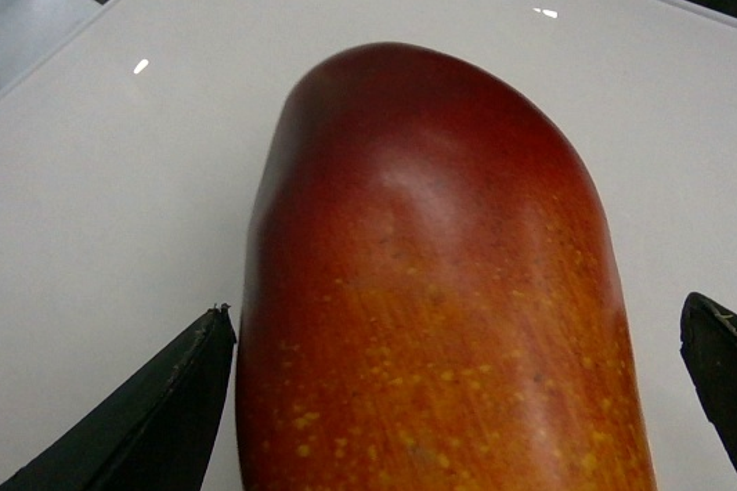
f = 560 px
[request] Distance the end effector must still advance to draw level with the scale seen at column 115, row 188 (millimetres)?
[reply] 75 millimetres
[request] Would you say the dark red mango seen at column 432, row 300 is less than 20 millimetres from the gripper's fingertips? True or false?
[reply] False
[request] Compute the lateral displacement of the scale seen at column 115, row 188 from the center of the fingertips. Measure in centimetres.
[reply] 10.0 centimetres left
